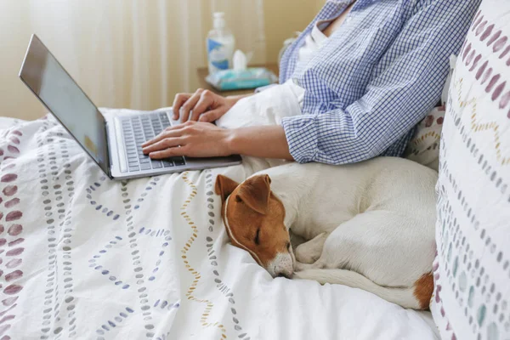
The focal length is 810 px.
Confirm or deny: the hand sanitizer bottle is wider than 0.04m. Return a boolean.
True
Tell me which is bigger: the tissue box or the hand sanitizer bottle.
The tissue box.
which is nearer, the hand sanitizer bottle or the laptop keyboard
The laptop keyboard.
